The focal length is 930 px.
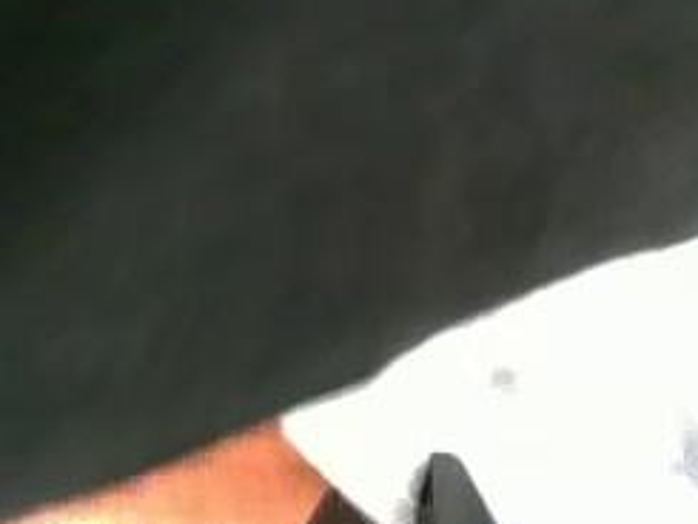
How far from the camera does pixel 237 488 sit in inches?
4.16

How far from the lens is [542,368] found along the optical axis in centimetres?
10.1

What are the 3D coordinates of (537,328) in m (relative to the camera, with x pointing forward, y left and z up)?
(0.099, -0.020, -0.007)

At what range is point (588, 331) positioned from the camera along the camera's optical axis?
3.98 inches

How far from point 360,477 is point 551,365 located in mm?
26

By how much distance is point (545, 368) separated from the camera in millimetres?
101

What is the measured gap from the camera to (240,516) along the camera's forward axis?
107 millimetres

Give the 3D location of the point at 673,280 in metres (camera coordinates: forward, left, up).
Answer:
(0.102, -0.036, -0.002)

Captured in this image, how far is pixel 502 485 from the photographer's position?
0.344 feet

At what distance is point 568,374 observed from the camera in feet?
0.334

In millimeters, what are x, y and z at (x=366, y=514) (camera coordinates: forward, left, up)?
(81, -2, -21)

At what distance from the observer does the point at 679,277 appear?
102 mm

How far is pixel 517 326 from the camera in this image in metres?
0.098
